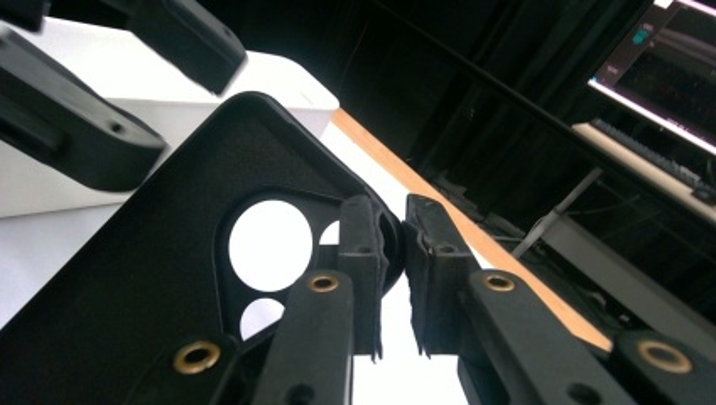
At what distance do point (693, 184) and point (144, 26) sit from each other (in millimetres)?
1528

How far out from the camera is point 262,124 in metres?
0.100

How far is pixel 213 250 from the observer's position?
0.097 metres

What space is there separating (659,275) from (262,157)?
2.081m

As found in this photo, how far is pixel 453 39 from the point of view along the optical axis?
1.571 meters

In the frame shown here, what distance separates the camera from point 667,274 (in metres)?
1.607

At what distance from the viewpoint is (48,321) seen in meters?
0.093

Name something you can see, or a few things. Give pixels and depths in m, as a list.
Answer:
- lit monitor (659, 58): 1.263 m
- case (154, 279): 0.095 m

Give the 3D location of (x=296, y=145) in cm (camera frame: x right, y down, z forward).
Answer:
(-1.6, -1.5, 9.9)

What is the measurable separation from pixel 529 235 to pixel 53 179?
1.689 m

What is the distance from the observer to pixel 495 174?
2.078 m

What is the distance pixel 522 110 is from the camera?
3.426ft

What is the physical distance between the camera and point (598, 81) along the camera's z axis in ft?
4.547

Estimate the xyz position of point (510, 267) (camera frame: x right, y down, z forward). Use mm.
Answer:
(202, 86, 482)

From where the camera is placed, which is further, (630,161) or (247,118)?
(630,161)

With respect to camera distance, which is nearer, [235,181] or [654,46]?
[235,181]

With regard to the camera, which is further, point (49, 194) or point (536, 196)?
point (536, 196)

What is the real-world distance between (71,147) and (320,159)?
58mm
